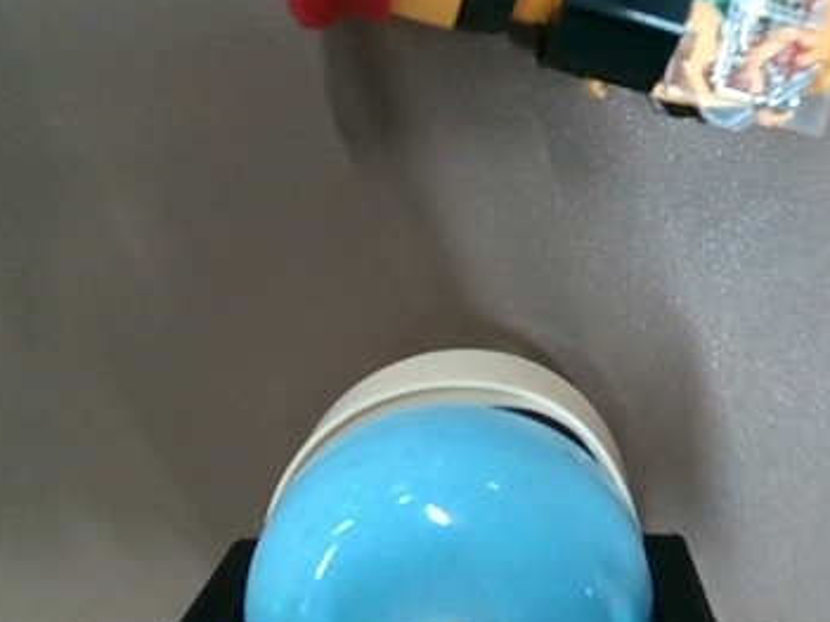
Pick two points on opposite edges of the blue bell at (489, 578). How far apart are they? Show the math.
Physical span ~ 5.6 cm
Edge pixels: (247, 578), (649, 578)
Apparent span = 649 - 247 = 402 px
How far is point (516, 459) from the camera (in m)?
0.122
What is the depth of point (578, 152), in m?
0.152
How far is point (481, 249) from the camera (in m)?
0.154
